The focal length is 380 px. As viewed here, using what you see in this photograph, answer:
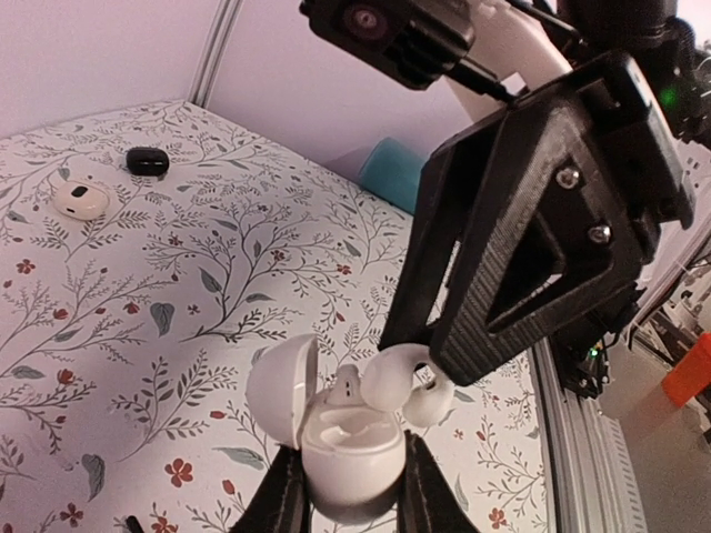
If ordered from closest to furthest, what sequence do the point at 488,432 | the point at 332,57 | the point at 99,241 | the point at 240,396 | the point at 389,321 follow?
the point at 389,321
the point at 240,396
the point at 99,241
the point at 488,432
the point at 332,57

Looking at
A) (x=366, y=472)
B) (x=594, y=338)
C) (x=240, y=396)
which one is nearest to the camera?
(x=366, y=472)

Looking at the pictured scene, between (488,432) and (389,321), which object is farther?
(488,432)

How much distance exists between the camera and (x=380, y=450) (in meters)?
0.072

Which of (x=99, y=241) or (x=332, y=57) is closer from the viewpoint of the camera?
(x=99, y=241)

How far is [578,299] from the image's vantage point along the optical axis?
0.311 feet

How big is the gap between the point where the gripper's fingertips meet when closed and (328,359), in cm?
20.9

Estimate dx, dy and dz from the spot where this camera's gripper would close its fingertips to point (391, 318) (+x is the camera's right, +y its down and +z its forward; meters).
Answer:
(0.011, -0.035, 0.017)

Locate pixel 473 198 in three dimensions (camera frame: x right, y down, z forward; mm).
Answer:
(43, -23, 129)

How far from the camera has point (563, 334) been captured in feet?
1.566

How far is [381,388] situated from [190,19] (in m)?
0.700

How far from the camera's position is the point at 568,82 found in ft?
0.310

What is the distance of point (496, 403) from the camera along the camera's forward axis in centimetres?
33.8

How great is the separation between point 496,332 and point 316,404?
1.89 inches

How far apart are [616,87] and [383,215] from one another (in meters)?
0.499

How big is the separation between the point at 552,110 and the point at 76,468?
0.259 m

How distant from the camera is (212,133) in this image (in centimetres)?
56.6

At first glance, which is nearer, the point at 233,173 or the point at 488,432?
the point at 488,432

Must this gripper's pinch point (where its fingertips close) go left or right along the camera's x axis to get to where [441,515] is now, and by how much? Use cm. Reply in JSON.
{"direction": "right", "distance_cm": 1.6}

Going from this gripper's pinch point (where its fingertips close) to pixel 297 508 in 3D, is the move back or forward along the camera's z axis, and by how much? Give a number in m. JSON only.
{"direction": "back", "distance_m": 0.025}

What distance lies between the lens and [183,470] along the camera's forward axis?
0.582 ft

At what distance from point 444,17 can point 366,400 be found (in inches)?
4.39

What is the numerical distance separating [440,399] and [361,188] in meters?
0.561

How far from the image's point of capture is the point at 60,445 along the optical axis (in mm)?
149

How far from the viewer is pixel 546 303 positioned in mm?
94

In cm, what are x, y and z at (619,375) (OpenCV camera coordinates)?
(44.6, 19.1, 50.6)

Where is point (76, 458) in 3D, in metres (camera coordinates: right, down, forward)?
(-0.151, 0.107, 0.149)
